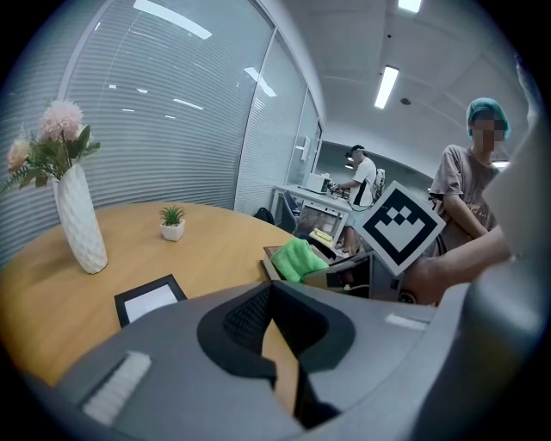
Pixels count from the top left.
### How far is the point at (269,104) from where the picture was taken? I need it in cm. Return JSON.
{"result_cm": 99.4}

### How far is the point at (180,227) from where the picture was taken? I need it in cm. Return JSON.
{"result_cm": 29.7}

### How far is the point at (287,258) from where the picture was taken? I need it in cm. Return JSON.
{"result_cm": 22.6}

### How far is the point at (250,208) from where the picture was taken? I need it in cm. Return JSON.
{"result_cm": 138.7}

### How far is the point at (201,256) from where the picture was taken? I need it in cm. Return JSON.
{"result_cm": 27.7}

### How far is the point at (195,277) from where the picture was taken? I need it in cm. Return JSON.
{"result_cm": 21.9}

